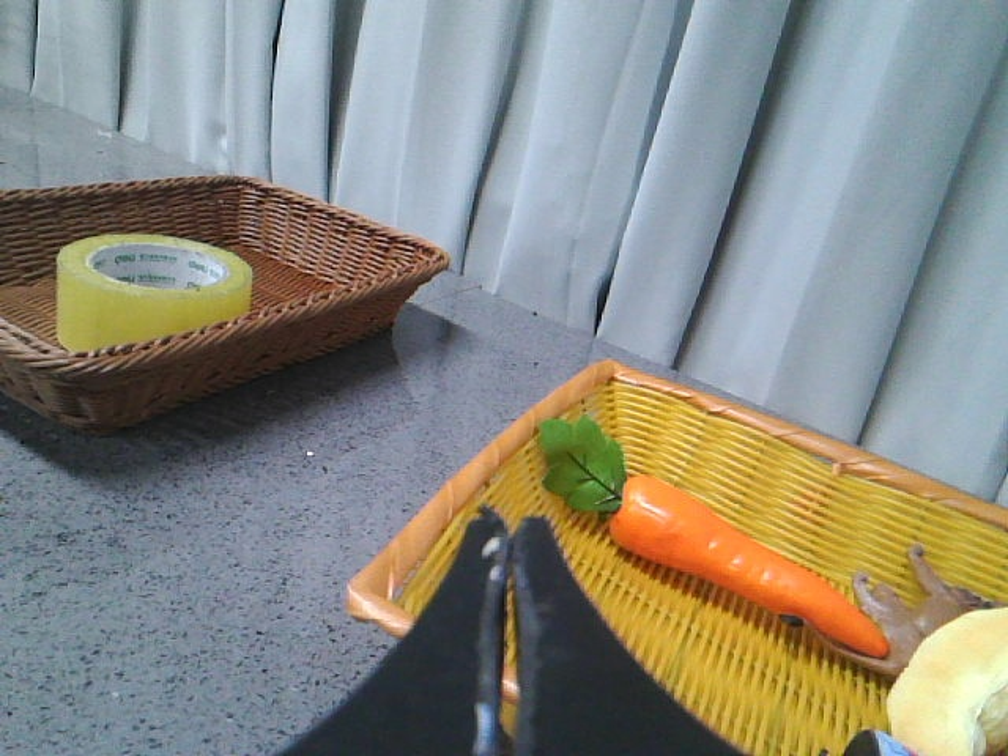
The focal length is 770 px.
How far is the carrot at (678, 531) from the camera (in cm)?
36.1
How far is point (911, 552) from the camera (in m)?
0.415
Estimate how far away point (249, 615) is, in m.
0.325
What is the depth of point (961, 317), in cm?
58.1
